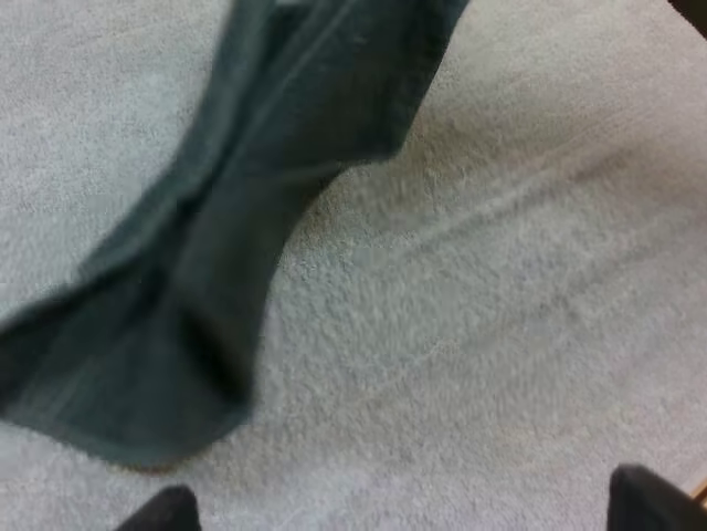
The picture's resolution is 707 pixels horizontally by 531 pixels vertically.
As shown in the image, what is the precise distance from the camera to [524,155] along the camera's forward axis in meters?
0.474

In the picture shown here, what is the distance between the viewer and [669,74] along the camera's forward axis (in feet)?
1.819

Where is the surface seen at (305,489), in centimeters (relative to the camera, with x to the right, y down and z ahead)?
(-3.2, 10.6, 33.6)

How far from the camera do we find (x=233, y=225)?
0.386 metres

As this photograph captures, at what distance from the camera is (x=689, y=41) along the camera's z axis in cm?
58.2

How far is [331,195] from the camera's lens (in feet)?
1.371

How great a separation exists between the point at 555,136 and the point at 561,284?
12.2 centimetres

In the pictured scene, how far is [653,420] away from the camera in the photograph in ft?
1.331

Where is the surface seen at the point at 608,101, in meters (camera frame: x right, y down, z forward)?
(0.184, -0.135, 0.521)

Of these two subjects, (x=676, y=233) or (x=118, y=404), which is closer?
(x=118, y=404)

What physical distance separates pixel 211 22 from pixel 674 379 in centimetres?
37.8

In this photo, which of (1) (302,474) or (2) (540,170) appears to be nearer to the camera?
(1) (302,474)

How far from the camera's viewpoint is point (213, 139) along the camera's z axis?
0.410m

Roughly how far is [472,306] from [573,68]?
0.778ft

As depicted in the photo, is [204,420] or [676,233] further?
[676,233]

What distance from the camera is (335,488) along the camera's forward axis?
0.340 m

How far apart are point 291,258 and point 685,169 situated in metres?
0.315

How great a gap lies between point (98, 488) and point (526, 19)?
0.452 m

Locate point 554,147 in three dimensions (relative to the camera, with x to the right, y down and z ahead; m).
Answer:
(0.133, -0.093, 0.485)

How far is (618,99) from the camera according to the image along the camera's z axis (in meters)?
0.525

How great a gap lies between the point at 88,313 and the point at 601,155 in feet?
1.189
